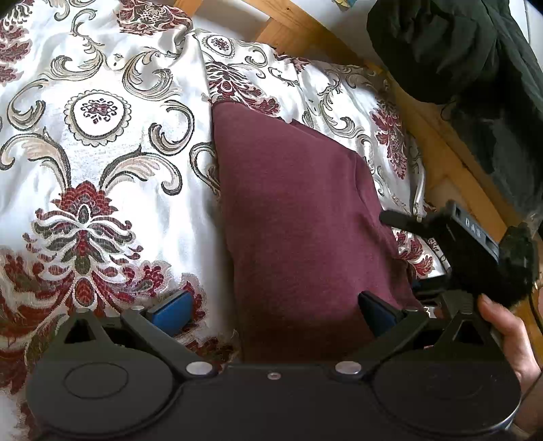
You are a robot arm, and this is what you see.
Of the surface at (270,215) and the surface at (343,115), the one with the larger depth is the surface at (343,115).
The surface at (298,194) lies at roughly 0.183 m from the camera.
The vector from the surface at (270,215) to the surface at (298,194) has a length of 0.029 m.
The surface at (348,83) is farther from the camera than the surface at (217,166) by 0.210 m.
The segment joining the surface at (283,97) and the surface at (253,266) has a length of 0.285 m.
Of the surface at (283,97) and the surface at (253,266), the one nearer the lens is the surface at (253,266).
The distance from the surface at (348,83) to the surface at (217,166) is 0.383 m.
